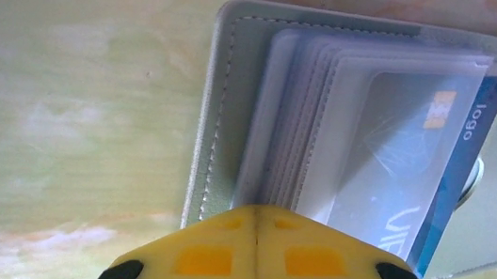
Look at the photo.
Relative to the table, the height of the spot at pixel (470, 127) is 1.5 centimetres.
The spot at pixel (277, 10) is 0.0 centimetres above the table.
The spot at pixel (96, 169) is 0.0 centimetres above the table.
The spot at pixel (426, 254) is 1.6 centimetres above the table.
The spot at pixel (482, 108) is 1.5 centimetres above the table.
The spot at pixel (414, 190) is 1.5 centimetres above the table.
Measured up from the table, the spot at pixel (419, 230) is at 1.5 centimetres.
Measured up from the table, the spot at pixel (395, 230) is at 1.5 centimetres.
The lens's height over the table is 7.5 centimetres.
